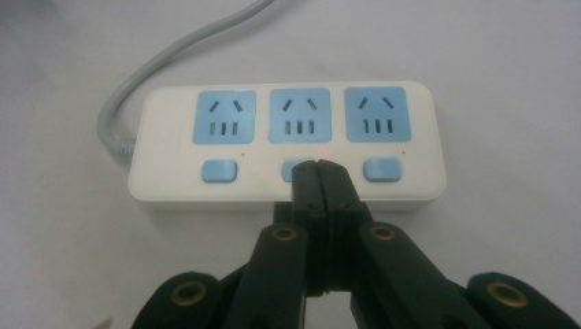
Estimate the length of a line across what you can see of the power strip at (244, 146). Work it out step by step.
True size: about 16.4 cm
Endpoints: (136, 146), (440, 146)
Size in pixels = 440 - 136 = 304 px
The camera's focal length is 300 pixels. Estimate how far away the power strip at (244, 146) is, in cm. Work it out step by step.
Distance = focal length * true size / size in pixels = 300 * 16.4 / 304 = 16.2 cm
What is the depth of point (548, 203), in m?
0.170
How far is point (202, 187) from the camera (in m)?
0.154
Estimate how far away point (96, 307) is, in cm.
16.4
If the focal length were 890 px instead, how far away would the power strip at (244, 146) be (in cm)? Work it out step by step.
Distance = focal length * true size / size in pixels = 890 * 16.4 / 304 = 48.0 cm
